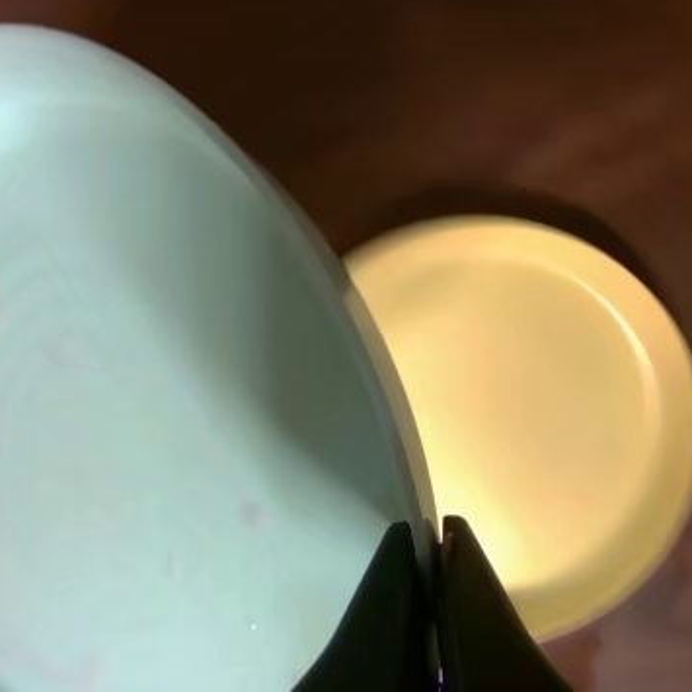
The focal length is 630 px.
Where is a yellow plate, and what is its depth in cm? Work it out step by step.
Position in the image: (548, 377)
Endpoints: (484, 217), (625, 597)
Size in the image = √((625 - 484)² + (597 - 217)²) = 405 px
Real size ≈ 18.4 cm
Depth = focal length · real size / size in the image = 630 · 18.4 / 405 = 28.6 cm
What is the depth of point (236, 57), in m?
0.250
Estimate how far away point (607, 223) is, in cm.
26.8
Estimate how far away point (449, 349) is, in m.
0.270
